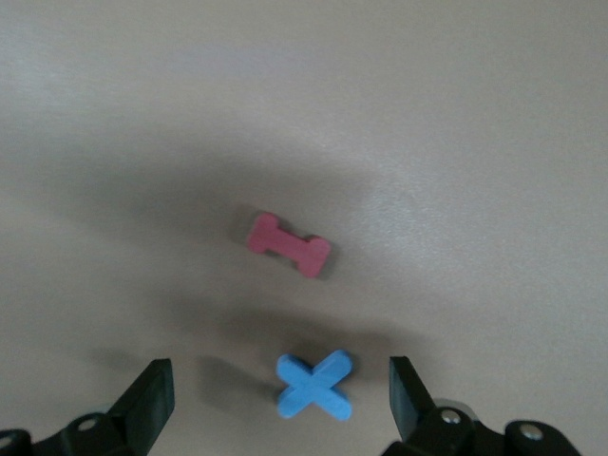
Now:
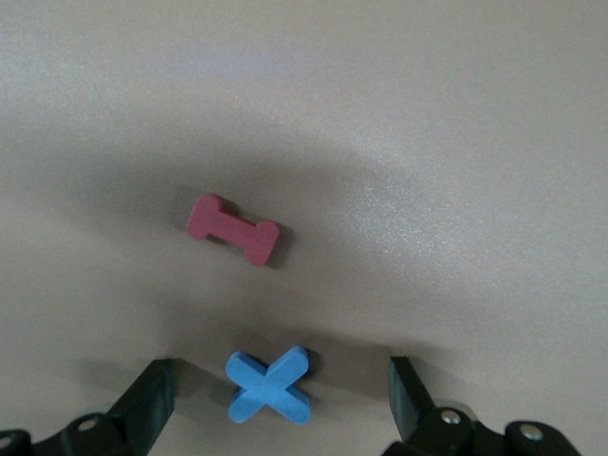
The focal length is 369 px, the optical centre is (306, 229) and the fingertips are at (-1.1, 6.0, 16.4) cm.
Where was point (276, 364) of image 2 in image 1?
[322, 365]
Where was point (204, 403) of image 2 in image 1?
[251, 399]
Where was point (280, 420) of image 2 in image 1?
[324, 416]
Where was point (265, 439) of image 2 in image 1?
[309, 434]
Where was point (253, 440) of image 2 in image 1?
[297, 434]
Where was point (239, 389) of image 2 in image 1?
[287, 387]
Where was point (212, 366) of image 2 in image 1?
[262, 365]
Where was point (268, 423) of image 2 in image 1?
[313, 419]
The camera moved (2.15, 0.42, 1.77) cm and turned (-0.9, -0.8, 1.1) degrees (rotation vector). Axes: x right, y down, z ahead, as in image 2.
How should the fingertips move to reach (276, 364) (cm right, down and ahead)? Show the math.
Same point in image 1: (322, 365)
Lens distortion: small
Without the rotation = (322, 365) rotated by (0.9, 0.8, -1.1) degrees = (330, 358)
Disparity in x = 330 - 276 = 54 px
Pixels from centre = 330 - 306 = 24 px
Depth = (focal length * move right - pixels from centre * move ahead) / disparity = (369 * 2.15 - 24 * 1.77) / 54 = (793.35 - 42.48) / 54 = 750.87 / 54 = 13.9 cm
Right of the camera = (x - centre x) * depth / focal length = (276 - 306) * 13.9 / 369 = -1.1 cm
Down from the camera = (y - centre y) * depth / focal length = (364 - 229) * 13.9 / 369 = 5.1 cm
Offset = (right, down, depth) - fingertips = (-1.1, 5.1, 13.9) - (-1.1, 6.0, 16.4) = (0.0, -0.9, -2.5) cm
Between the fingers? maybe
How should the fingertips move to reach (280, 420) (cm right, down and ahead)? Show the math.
Same point in image 1: (324, 416)
Lens distortion: small
Without the rotation = (324, 416) rotated by (0.9, 0.8, -1.1) degrees = (333, 409)
Disparity in x = 333 - 280 = 53 px
Pixels from centre = 333 - 306 = 27 px
Depth = (focal length * move right - pixels from centre * move ahead) / disparity = (369 * 2.15 - 27 * 1.77) / 53 = (793.35 - 47.79) / 53 = 745.56 / 53 = 14.1 cm
Right of the camera = (x - centre x) * depth / focal length = (280 - 306) * 14.1 / 369 = -1.0 cm
Down from the camera = (y - centre y) * depth / focal length = (420 - 229) * 14.1 / 369 = 7.3 cm
Offset = (right, down, depth) - fingertips = (-1.0, 7.3, 14.1) - (-1.1, 6.0, 16.4) = (0.1, 1.3, -2.3) cm
Between the fingers? maybe
